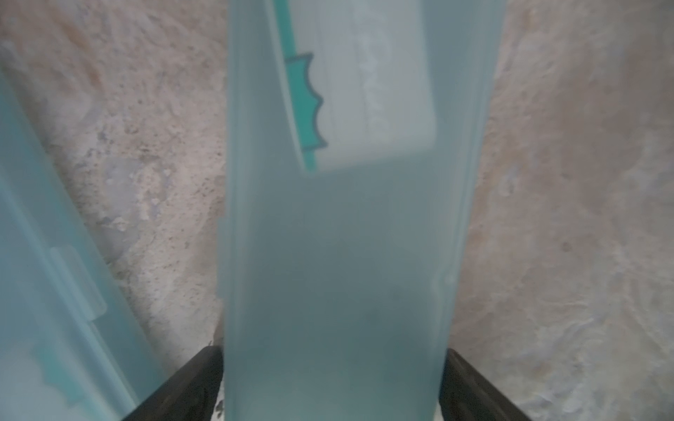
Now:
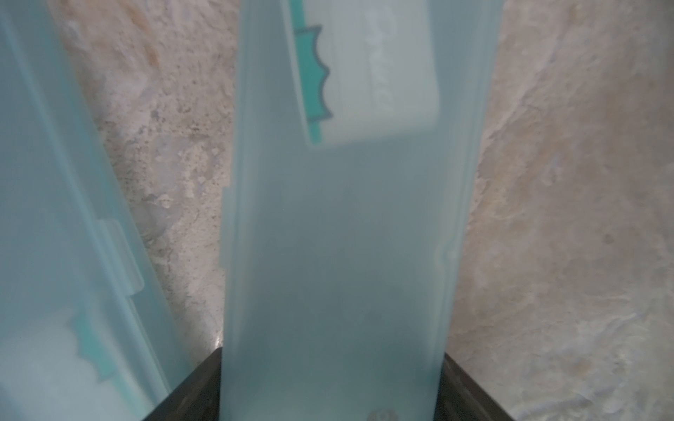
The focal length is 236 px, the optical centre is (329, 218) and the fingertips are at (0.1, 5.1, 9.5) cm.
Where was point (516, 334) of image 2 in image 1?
[477, 342]
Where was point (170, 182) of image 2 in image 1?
[124, 205]
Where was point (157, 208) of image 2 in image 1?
[113, 231]
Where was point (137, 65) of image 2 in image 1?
[79, 85]
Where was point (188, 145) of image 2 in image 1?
[139, 166]
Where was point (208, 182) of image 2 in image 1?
[162, 203]
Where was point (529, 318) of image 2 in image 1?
[490, 326]
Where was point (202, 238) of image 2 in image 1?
[161, 259]
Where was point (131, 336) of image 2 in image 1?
[97, 357]
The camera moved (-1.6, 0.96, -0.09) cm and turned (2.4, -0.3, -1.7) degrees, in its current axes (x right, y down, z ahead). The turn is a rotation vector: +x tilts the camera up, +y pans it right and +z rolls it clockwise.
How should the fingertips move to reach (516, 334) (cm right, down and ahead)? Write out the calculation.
Same point in image 1: (477, 342)
Lens distortion: small
With the camera's turn undone = (477, 342) rotated by (-2.4, 0.3, 1.7) degrees = (478, 360)
Parallax in x = 478 - 516 = -38 px
Pixels from centre = 478 - 329 = 149 px
Depth = (focal length * move right - pixels from centre * move ahead) / parallax = (236 * (-1.6) - 149 * (-0.09)) / (-38) = (-377.6 - (-13.41)) / (-38) = -364.19 / (-38) = 9.6 cm
Right of the camera ≈ 7.6 cm
Down from the camera ≈ 4.4 cm
From the fingertips = (right, down, depth) - fingertips = (7.6, 4.4, 9.6) - (0.1, 5.1, 9.5) = (7.5, -0.7, 0.1) cm
Between the fingers? no
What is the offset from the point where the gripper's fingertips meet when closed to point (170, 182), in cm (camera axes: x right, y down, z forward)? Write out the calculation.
Same point in image 1: (124, 205)
Lens distortion: small
With the camera's turn undone = (124, 205) rotated by (-2.4, 0.3, 1.7) degrees = (127, 209)
Parallax in x = 127 - 170 = -43 px
Pixels from centre = 127 - 329 = -202 px
Depth = (focal length * move right - pixels from centre * move ahead) / parallax = (236 * (-1.6) - (-202) * (-0.09)) / (-43) = (-377.6 - 18.18) / (-43) = -395.78 / (-43) = 9.2 cm
Right of the camera = (x - centre x) * depth / focal length = (170 - 329) * 9.2 / 236 = -6.2 cm
Down from the camera = (y - centre y) * depth / focal length = (182 - 218) * 9.2 / 236 = -1.4 cm
From the fingertips = (right, down, depth) - fingertips = (-6.2, -1.4, 9.2) - (0.1, 5.1, 9.5) = (-6.3, -6.5, -0.3) cm
Between the fingers? no
